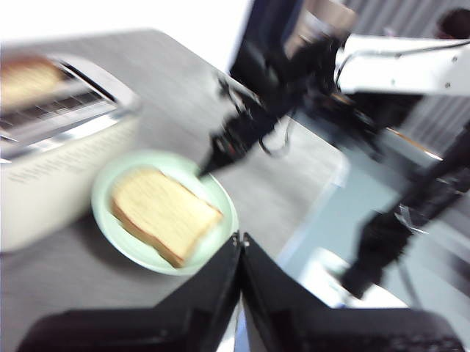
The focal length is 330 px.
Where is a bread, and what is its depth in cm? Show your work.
Location: (156, 208)
Opposite edges: (119, 180), (197, 239)
Size in the image = √((197 − 119)² + (239 − 180)²) = 98 px
Physical size ≈ 15.4 cm
Depth = focal length × physical size / size in the image = 330 × 15.4 / 98 = 51.9 cm
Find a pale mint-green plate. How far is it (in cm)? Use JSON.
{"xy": [173, 165], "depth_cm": 58.0}
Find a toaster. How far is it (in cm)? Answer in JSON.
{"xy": [59, 138], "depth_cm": 37.9}
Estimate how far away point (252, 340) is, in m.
0.099
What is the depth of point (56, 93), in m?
0.432
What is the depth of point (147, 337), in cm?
5.2
